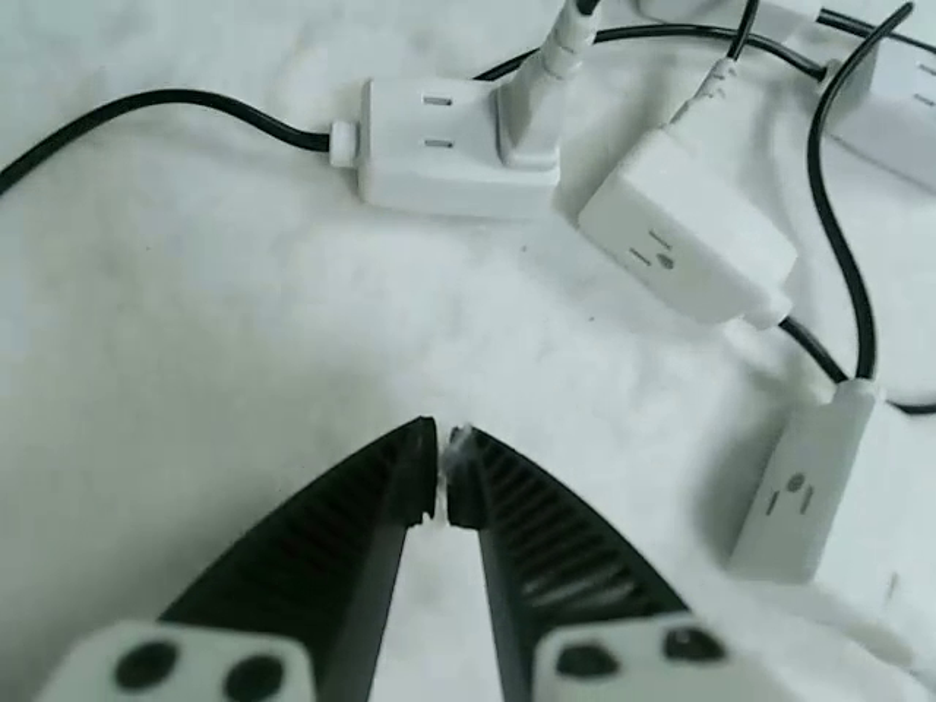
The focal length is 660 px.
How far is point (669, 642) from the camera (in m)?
0.078
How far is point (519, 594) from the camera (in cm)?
8.7
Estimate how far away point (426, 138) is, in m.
0.161
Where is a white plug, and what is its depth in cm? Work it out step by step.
Position in the image: (664, 215)
Edge pixels: (644, 136), (794, 263)
Size in the image = √((794 - 644)² + (263 - 136)²) = 197 px
True size ≈ 4.7 cm
Depth = focal length × true size / size in the image = 660 × 4.7 / 197 = 15.7 cm
